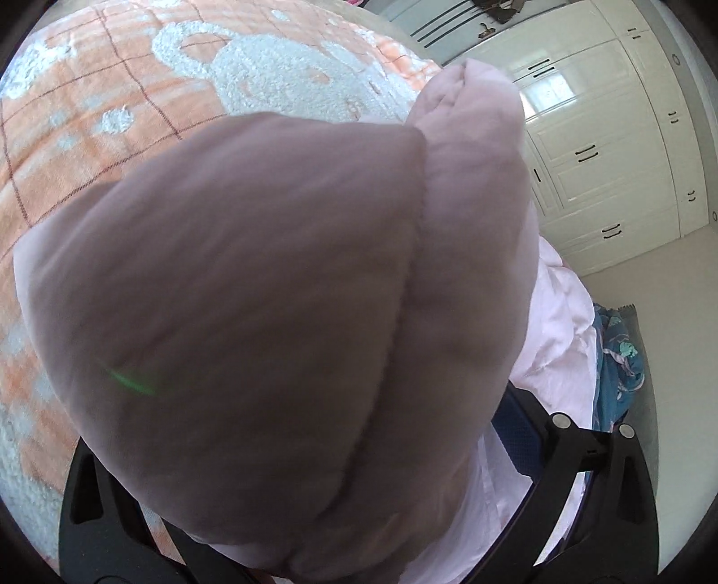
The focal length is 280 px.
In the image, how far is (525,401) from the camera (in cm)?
7.3

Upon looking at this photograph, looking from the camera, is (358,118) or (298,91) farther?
(358,118)

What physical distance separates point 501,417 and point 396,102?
35.8cm

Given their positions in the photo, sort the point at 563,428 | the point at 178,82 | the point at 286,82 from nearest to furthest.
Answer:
the point at 563,428 → the point at 178,82 → the point at 286,82

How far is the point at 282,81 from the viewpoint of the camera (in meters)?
0.16

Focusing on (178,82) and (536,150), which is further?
(536,150)

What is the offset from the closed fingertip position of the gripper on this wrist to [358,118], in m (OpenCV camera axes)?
(0.000, -0.184, 0.085)

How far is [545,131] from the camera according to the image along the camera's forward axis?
164.7 cm

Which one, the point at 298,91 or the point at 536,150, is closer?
the point at 298,91

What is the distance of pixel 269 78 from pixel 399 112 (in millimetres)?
195

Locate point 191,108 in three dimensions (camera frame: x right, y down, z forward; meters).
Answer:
(-0.089, -0.095, 0.105)

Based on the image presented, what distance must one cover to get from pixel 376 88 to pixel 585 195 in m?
2.60

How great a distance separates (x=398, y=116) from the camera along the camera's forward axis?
28.6cm

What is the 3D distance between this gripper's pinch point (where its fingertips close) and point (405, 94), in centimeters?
39.1

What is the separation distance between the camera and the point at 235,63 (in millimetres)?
130

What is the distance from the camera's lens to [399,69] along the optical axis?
0.34m

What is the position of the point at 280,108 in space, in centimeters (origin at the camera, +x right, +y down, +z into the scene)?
(-5.2, -11.9, 15.2)

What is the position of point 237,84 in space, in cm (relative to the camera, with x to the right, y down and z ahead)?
(-7.7, -12.9, 12.9)

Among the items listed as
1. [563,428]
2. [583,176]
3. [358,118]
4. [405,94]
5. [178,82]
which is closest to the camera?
[563,428]

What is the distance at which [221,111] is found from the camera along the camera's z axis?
0.12m

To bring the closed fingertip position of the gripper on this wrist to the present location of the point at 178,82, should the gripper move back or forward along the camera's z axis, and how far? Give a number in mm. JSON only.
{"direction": "back", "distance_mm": 32}

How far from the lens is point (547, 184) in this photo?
75.66 inches

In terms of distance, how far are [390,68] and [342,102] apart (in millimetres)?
217

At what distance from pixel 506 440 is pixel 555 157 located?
8.573 ft

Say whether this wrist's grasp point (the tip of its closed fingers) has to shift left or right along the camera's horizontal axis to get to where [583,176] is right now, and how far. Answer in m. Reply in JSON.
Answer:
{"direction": "right", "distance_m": 1.981}

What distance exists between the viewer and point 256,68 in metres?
0.14

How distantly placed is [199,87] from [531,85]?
2507 mm
